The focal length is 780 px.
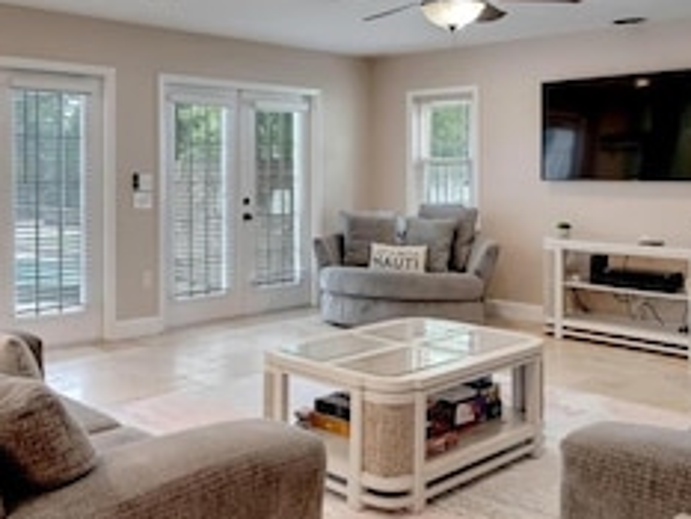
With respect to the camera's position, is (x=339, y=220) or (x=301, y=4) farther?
(x=339, y=220)

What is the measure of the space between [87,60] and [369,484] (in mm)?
3631

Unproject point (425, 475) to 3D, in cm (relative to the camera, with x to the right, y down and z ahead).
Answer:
(26, 80, 320)

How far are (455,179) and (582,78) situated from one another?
1471 millimetres

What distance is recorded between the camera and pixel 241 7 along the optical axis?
5.12 m

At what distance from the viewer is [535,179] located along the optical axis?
274 inches

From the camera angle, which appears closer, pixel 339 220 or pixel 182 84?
pixel 182 84

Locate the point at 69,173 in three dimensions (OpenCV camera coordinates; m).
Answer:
(-1.99, -0.62, 5.30)

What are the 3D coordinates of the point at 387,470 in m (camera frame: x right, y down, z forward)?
(0.11, 0.77, 3.12)

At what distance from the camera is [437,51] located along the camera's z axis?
7.38m

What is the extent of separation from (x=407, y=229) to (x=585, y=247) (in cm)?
133

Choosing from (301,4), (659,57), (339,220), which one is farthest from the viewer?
(339,220)

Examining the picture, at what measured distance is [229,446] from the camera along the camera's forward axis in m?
1.82

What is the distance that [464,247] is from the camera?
6.75 meters

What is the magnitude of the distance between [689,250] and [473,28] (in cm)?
224

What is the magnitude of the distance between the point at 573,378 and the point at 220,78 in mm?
3386

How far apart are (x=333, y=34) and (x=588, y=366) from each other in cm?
306

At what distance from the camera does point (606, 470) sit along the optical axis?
2111mm

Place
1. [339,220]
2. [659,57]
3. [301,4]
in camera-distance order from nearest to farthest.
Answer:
[301,4], [659,57], [339,220]

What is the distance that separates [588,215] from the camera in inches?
267

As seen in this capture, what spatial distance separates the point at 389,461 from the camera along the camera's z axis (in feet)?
10.2

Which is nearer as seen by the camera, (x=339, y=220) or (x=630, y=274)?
(x=630, y=274)

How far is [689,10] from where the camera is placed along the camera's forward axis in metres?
5.84
